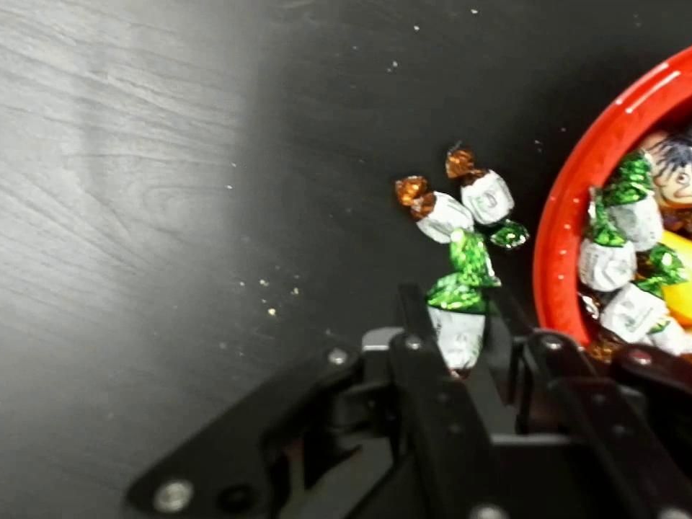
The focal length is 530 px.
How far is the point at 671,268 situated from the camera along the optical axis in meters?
0.21

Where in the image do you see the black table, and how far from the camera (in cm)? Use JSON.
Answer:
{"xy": [127, 181], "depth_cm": 24.5}

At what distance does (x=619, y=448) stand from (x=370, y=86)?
0.639 ft

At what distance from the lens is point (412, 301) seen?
0.16 meters

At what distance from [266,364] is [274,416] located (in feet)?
0.60

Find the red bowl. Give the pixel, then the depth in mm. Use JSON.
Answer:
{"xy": [563, 210], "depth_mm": 208}

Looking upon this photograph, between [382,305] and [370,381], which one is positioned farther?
[382,305]

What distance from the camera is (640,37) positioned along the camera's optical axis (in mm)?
242

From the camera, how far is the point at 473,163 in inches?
9.75

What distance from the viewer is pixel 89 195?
0.25m

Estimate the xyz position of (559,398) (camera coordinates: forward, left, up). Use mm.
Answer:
(98, -40, -26)

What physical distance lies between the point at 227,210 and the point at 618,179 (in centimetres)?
17.1

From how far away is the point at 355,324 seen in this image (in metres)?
0.28

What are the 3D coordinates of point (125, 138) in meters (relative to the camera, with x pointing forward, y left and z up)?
(0.240, 0.099, 0.055)

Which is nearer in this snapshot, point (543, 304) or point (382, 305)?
point (543, 304)

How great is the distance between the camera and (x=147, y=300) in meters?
0.26

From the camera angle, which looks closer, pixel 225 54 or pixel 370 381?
pixel 370 381

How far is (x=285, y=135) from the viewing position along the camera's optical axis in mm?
245

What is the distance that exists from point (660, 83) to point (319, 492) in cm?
19.0
